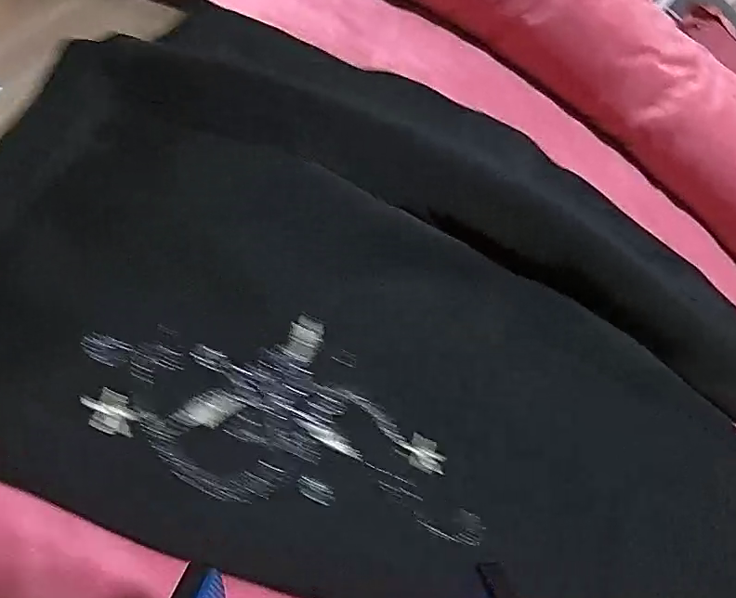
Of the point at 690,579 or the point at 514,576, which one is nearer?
the point at 514,576

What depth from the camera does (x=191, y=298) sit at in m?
0.20

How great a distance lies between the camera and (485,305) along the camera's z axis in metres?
0.28

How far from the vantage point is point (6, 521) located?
13.3 cm

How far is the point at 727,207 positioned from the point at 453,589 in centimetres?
71.1

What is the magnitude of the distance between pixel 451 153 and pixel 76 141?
0.635ft

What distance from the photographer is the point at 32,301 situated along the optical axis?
0.18 meters

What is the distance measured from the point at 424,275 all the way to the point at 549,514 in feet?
0.41

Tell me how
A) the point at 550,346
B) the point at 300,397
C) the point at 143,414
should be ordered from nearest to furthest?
the point at 143,414, the point at 300,397, the point at 550,346

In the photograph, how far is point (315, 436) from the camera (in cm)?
19.3

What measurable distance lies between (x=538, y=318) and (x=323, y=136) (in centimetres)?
14.8

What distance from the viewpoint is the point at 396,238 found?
278 millimetres

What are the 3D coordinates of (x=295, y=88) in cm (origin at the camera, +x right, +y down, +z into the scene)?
(-3.7, -11.5, 29.2)

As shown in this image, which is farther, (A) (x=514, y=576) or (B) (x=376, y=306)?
(B) (x=376, y=306)

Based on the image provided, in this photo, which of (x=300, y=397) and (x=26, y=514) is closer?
(x=26, y=514)

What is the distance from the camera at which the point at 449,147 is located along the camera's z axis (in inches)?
12.31

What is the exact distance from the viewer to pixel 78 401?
0.16m

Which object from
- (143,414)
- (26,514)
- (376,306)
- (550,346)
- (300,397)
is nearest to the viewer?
(26,514)

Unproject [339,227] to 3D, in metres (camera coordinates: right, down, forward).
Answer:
(-0.013, -0.034, 0.265)

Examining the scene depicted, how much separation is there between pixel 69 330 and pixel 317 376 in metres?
0.09

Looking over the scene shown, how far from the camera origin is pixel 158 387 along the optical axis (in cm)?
17.8

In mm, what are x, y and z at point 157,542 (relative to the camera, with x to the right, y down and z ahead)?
(-63, 70, 149)

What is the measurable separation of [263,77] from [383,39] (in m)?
0.28
